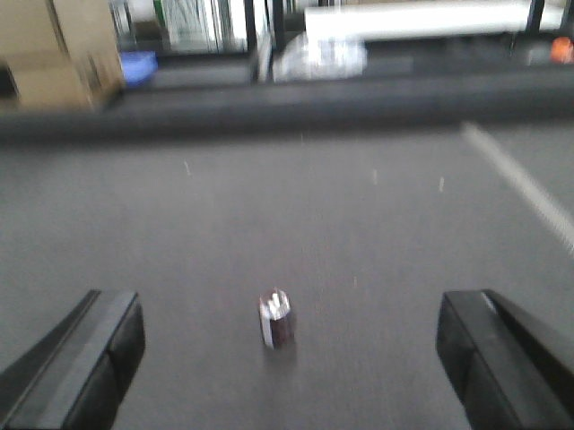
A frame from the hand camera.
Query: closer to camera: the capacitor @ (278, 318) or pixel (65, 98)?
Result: The capacitor @ (278, 318) is closest.
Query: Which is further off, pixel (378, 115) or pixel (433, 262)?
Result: Pixel (378, 115), it's more distant.
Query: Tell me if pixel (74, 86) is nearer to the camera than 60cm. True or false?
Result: False
